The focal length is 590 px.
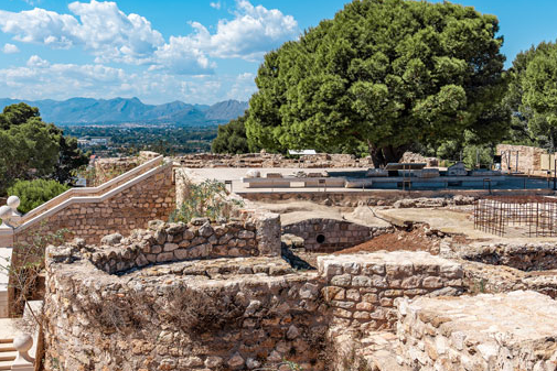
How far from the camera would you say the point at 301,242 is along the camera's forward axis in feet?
37.0

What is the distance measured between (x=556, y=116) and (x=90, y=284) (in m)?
32.9

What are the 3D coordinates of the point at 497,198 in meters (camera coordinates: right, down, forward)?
(6.65, 0.40, 18.05)

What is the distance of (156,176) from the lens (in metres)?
20.9

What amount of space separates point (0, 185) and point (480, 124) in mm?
25594

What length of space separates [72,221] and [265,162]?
14970 millimetres

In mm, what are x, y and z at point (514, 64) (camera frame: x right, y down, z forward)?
(19525, -10040, 49308)

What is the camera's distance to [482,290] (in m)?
5.29

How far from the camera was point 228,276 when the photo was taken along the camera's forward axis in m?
5.55

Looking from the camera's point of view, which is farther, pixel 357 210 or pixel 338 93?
pixel 338 93

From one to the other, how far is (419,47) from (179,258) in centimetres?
1784

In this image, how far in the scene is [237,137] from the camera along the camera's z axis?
2088 inches

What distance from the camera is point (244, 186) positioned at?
20.4m

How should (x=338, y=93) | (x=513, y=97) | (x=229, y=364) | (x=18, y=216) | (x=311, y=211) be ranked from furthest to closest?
(x=513, y=97) > (x=338, y=93) > (x=18, y=216) > (x=311, y=211) > (x=229, y=364)

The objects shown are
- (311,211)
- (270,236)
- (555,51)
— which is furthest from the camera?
(555,51)

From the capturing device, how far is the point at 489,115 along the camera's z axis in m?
24.4

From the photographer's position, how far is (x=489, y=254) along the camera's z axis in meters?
9.42

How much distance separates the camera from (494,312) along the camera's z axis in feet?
14.4

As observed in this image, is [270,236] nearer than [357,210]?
Yes

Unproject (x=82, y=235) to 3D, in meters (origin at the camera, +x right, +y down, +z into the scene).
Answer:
(-6.47, 1.63, 19.52)

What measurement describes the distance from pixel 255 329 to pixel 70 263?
2.04 metres

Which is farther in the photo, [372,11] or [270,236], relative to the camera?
[372,11]

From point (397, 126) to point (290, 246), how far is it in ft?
42.6
